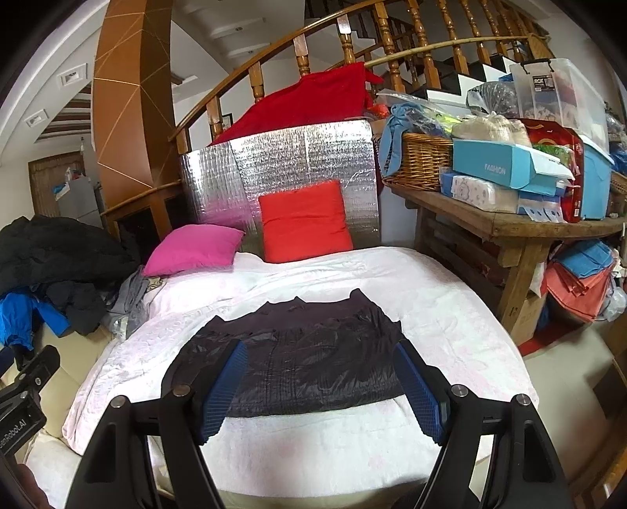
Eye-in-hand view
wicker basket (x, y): 419,160
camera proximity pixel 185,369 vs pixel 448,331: Pixel 185,369.
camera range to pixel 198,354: 0.475 metres.
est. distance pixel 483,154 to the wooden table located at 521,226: 0.221 metres.
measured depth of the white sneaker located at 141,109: Not found.
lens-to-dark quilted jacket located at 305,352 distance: 0.449 metres.
